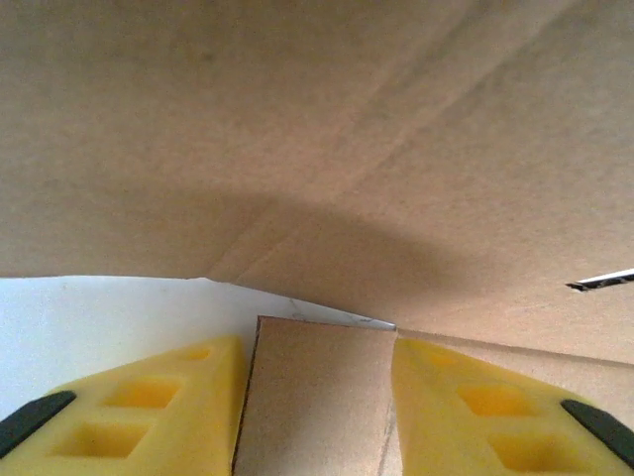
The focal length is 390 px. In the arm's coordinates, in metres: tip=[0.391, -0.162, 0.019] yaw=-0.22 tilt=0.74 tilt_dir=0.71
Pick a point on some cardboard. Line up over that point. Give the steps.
Cardboard: at (315, 416)
Going straight down, the gripper lands at: (306, 351)
Gap right in the image ≈ 0.004 m
Gap up in the image ≈ -0.018 m
Image right, in the arm's axes = (cos(yaw), sin(yaw)) = (cos(-0.22), sin(-0.22)) = (0.976, -0.218)
Image up, in the arm's axes = (-sin(yaw), cos(yaw)) = (0.218, 0.976)
Move = gap right × image right + gap up × image up = 0.004 × (0.976, -0.218) + (-0.018) × (0.218, 0.976) = (0.000, -0.018) m
Target = tip + move = (0.391, -0.162) + (0.000, -0.018) = (0.391, -0.180) m
Distance to move = √(0.000² + (-0.018)²) = 0.018 m
Lined up before the move (within 0.02 m)? 0.018 < 0.02, so yes
